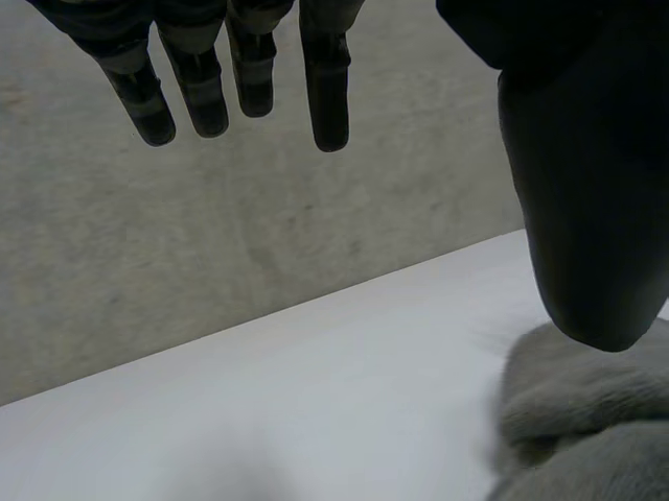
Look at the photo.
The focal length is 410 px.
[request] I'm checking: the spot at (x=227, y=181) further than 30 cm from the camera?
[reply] yes
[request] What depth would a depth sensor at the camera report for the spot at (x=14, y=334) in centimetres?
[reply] 57.7
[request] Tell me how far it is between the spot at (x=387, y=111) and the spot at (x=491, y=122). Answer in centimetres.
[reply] 27.1
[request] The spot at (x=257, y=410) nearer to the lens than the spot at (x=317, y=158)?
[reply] yes
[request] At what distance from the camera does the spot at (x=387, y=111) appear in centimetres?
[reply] 79.0
